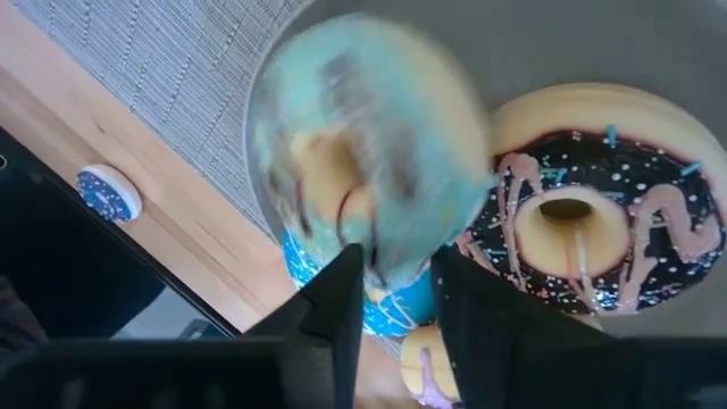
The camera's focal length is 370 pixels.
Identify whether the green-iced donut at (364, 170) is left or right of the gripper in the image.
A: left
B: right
A

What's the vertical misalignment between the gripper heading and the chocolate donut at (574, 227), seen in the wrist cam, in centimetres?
up: 1.0 centimetres

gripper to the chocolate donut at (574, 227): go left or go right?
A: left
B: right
B

